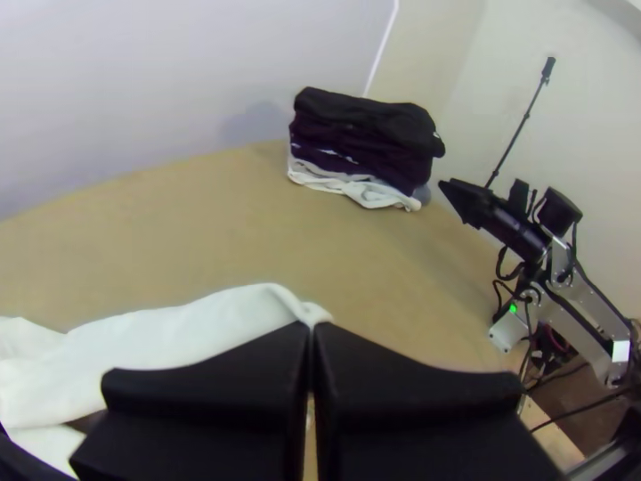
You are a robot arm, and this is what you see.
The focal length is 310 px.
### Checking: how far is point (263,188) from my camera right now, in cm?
58.5 cm

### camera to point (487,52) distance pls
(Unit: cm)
141.4 cm

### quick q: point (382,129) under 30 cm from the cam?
no

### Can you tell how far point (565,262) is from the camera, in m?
0.353 m

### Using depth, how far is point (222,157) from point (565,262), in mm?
684 mm

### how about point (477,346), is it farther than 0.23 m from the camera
yes

